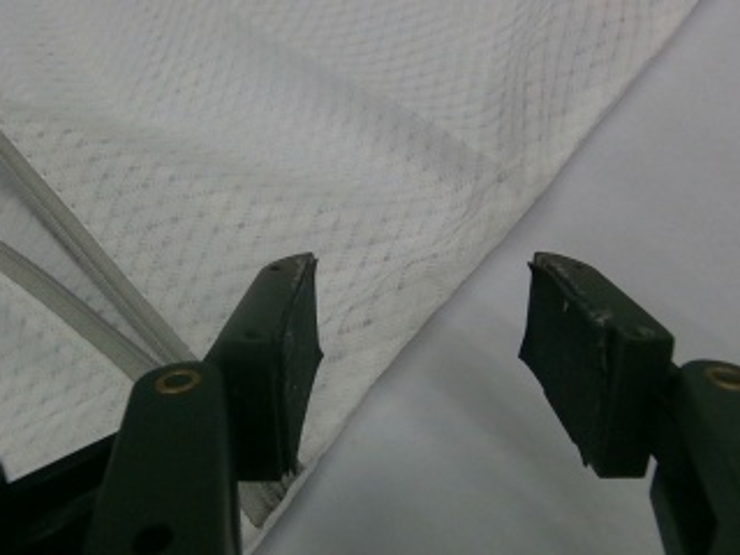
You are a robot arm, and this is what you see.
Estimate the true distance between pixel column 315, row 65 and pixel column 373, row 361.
The distance from pixel column 315, row 65 to pixel column 373, row 361 is 116 millimeters.

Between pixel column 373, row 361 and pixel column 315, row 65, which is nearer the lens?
Between pixel column 315, row 65 and pixel column 373, row 361, the one that comes first in depth is pixel column 373, row 361.

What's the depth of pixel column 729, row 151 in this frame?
Pixel column 729, row 151 is at a depth of 156 millimeters.

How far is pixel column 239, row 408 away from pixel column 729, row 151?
Pixel column 729, row 151 lies at a distance from pixel column 239, row 408 of about 169 millimeters.

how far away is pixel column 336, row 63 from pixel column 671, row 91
A string stretched from pixel column 671, row 91 to pixel column 336, row 63 would measure 120 millimeters.

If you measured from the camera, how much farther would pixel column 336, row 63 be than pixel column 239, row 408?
Along the viewing axis, pixel column 336, row 63 lies beyond pixel column 239, row 408 by 115 millimeters.

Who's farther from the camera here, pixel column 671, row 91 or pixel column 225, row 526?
Of pixel column 671, row 91 and pixel column 225, row 526, the one with the larger depth is pixel column 671, row 91.

